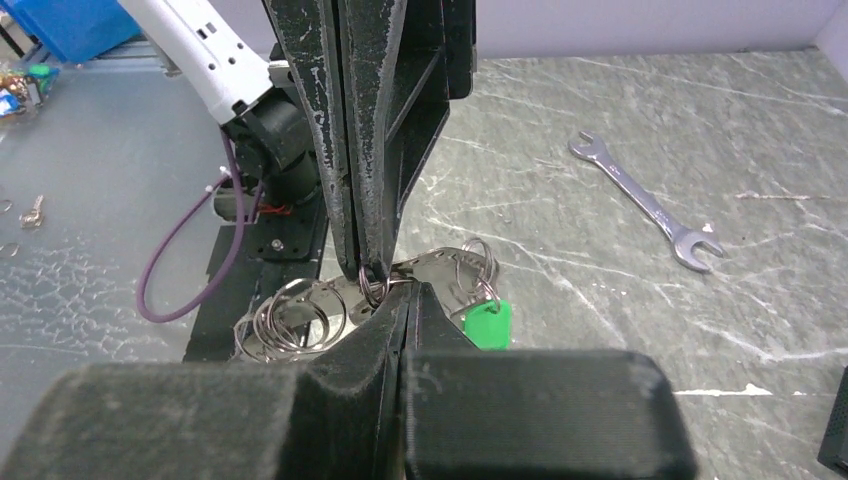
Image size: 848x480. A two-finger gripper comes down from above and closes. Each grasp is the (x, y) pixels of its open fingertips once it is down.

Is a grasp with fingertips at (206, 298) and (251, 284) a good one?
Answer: No

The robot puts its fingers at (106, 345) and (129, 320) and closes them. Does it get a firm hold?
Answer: No

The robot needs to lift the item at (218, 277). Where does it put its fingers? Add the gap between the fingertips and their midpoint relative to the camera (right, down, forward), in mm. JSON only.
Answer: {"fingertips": [[154, 336], [175, 306]], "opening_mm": 35, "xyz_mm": [-273, 85, 442]}

